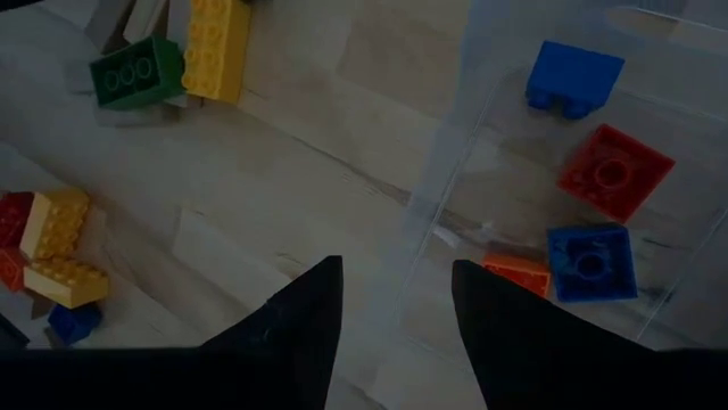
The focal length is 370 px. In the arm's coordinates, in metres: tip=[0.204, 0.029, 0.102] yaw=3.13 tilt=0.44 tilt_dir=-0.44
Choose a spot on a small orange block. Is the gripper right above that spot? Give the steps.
Small orange block: pixel (14, 263)
Where the gripper would land: (462, 207)
Error right in the image ≈ -0.405 m
Error up in the image ≈ -0.080 m
Image right, in the arm's axes = (cos(yaw), sin(yaw)) = (cos(3.13), sin(3.13)) = (-1.000, 0.012)
Image up, in the arm's axes = (-sin(yaw), cos(yaw)) = (-0.012, -1.000)
Move = error right × image right + error up × image up = -0.405 × (-1.000, 0.012) + (-0.080) × (-0.012, -1.000) = (0.406, 0.075) m
Target = tip + move = (0.204, 0.029) + (0.406, 0.075) = (0.610, 0.104) m
Distance to move = √(0.406² + 0.075²) = 0.413 m
Lined up (within 0.02 m)? 0.413 ≥ 0.02, so no
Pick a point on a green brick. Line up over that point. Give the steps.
Green brick: pixel (138, 73)
Where the gripper would land: (462, 207)
Error right in the image ≈ -0.203 m
Error up in the image ≈ 0.079 m
Image right, in the arm's axes = (cos(yaw), sin(yaw)) = (cos(3.13), sin(3.13)) = (-1.000, 0.012)
Image up, in the arm's axes = (-sin(yaw), cos(yaw)) = (-0.012, -1.000)
Move = error right × image right + error up × image up = -0.203 × (-1.000, 0.012) + 0.079 × (-0.012, -1.000) = (0.202, -0.081) m
Target = tip + move = (0.204, 0.029) + (0.202, -0.081) = (0.406, -0.052) m
Distance to move = √(0.202² + (-0.081)²) = 0.218 m
Already lined up (within 0.02 m)? 0.218 ≥ 0.02, so no
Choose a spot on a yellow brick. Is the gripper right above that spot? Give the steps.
Yellow brick: pixel (221, 74)
Where the gripper would land: (462, 207)
Error right in the image ≈ -0.152 m
Error up in the image ≈ 0.078 m
Image right, in the arm's axes = (cos(yaw), sin(yaw)) = (cos(3.13), sin(3.13)) = (-1.000, 0.012)
Image up, in the arm's axes = (-sin(yaw), cos(yaw)) = (-0.012, -1.000)
Move = error right × image right + error up × image up = -0.152 × (-1.000, 0.012) + 0.078 × (-0.012, -1.000) = (0.151, -0.080) m
Target = tip + move = (0.204, 0.029) + (0.151, -0.080) = (0.355, -0.051) m
Distance to move = √(0.151² + (-0.080)²) = 0.171 m
Lined up (within 0.02 m)? 0.171 ≥ 0.02, so no
